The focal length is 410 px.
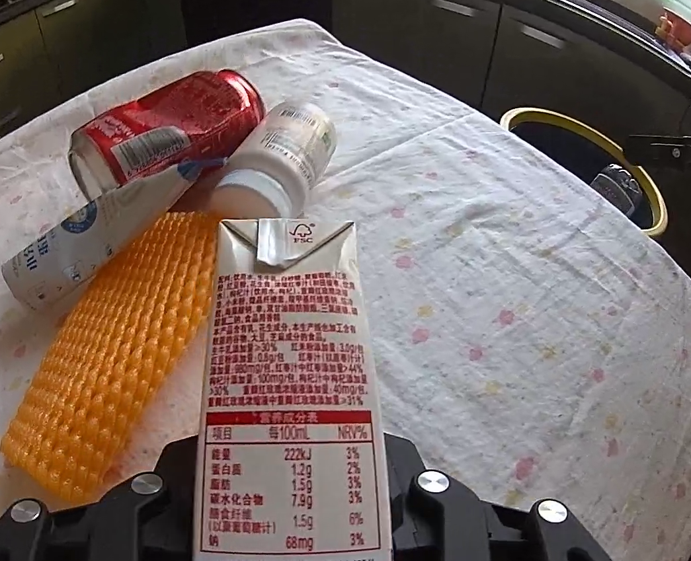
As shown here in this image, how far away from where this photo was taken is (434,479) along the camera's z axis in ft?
0.256

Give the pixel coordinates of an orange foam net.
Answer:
(121,356)

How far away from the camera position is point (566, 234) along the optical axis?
241mm

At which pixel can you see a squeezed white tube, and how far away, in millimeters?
(75, 257), 156 millimeters

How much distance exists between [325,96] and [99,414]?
0.300 metres

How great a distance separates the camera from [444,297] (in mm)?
198

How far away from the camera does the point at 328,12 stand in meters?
0.841

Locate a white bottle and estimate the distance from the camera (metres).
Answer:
(280, 158), 0.185 metres

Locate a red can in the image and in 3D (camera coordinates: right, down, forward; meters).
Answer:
(167, 131), at (-0.088, -0.079, 0.185)

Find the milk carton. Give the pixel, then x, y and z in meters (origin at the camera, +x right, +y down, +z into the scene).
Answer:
(289, 435), at (-0.010, 0.030, 0.074)

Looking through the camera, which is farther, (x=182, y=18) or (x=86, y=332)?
(x=182, y=18)

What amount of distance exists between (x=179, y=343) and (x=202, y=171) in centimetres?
7.8

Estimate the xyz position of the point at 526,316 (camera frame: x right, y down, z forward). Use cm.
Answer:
(9.4, 1.7, 19.5)

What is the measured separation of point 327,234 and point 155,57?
164.2 centimetres

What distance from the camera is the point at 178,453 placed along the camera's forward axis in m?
0.085

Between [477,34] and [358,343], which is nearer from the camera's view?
[358,343]

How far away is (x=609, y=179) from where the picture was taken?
0.411 metres

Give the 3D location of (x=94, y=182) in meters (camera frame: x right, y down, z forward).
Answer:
(-0.125, -0.053, 0.175)

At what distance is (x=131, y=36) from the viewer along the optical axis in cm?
117.6

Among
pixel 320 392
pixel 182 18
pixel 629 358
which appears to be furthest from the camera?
pixel 182 18

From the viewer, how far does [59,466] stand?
9.8 centimetres

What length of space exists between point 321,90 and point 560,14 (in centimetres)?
58.6

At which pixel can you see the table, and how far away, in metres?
[517, 336], 0.187 metres
